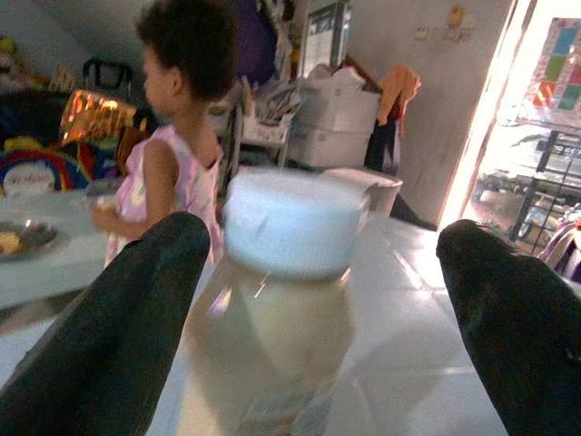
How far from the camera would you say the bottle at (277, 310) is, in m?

0.090 m

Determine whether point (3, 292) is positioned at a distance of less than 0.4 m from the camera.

no

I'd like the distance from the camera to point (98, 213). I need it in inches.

31.4 in

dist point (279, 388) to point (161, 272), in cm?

4.6 cm

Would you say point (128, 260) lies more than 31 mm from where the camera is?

yes

